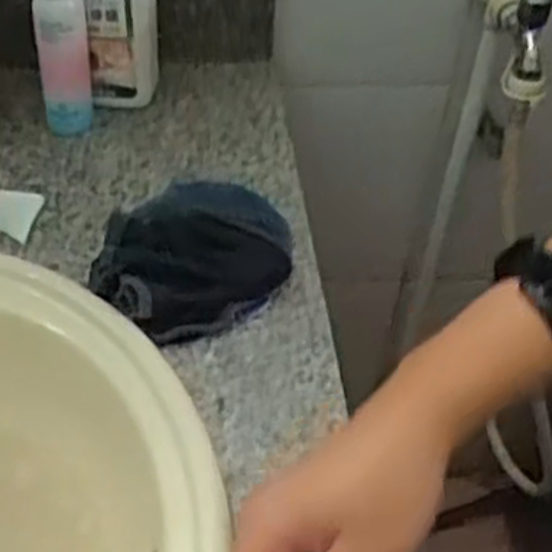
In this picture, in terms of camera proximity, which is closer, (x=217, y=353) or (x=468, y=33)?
(x=217, y=353)

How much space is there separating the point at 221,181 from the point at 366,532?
0.486m

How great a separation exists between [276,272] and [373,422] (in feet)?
1.099

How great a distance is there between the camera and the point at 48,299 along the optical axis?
740 mm

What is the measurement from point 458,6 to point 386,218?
0.316 meters

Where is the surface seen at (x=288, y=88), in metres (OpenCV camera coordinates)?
(0.012, -0.192, 1.027)

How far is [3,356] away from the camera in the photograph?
0.748 metres

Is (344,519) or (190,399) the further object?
(190,399)

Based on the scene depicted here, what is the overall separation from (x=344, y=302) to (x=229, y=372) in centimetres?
64.8

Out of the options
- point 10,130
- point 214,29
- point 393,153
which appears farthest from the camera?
point 393,153

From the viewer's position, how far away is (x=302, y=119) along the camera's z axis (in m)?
1.077

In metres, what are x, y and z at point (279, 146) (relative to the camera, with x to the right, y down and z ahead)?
(0.003, -0.116, 0.895)

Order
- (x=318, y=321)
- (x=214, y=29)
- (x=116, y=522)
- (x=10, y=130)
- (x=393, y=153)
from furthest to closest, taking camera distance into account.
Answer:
(x=393, y=153), (x=214, y=29), (x=10, y=130), (x=318, y=321), (x=116, y=522)

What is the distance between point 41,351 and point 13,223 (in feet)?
0.414

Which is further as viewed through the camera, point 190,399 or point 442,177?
point 442,177

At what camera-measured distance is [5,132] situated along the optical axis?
885mm

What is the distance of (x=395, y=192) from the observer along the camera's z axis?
1.232 meters

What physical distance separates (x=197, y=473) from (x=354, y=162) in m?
0.593

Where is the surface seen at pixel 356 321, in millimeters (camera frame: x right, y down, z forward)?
(109, 63, 1385)

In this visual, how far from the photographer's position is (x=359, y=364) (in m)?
1.440

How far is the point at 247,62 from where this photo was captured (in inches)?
39.03

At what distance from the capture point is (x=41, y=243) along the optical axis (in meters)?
0.793

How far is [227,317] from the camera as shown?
75.3 centimetres
